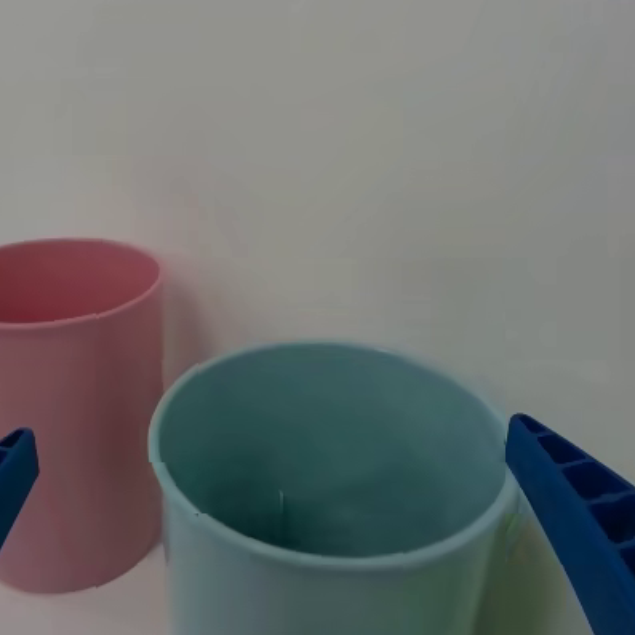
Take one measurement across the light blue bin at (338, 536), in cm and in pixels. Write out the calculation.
True size: about 13.1 cm
Opposite edges: (168, 555), (488, 555)
Size in pixels = 488 - 168 = 320 px
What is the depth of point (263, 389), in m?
0.362
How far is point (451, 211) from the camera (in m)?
0.326
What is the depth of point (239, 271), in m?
0.457
